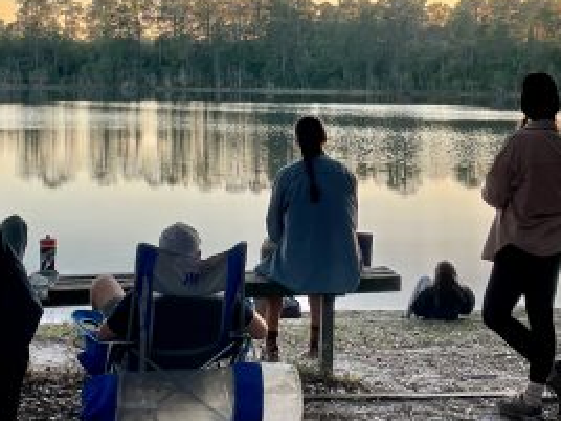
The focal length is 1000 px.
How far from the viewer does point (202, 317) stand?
458 centimetres

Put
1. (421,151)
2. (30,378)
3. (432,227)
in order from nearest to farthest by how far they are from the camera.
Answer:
(30,378), (432,227), (421,151)

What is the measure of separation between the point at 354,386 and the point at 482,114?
59.9 m

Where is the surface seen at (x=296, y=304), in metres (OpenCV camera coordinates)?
(0.17, 0.94, 10.11)

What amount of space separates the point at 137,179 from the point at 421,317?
69.5ft

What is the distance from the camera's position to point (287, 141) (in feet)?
131

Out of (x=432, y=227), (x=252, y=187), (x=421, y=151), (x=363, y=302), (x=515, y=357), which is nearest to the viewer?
(x=515, y=357)

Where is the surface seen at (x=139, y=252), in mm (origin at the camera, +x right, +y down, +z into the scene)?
(-586, 171, 4235)

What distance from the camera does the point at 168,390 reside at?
171 inches

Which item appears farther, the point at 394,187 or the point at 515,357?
the point at 394,187

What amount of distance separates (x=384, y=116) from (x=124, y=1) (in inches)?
2127

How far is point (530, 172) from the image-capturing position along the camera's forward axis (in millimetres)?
4568

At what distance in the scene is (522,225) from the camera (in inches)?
181

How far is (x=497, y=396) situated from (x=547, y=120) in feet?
4.73

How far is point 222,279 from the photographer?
4.49m

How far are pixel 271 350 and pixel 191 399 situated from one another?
1.80 metres

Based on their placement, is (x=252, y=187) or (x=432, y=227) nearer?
(x=432, y=227)

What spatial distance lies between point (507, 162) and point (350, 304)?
10291 millimetres

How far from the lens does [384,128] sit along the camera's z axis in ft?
159

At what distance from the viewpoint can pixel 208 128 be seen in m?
48.1

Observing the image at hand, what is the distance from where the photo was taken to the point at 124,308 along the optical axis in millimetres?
4463

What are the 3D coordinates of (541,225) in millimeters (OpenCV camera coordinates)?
(1220, 69, 4604)
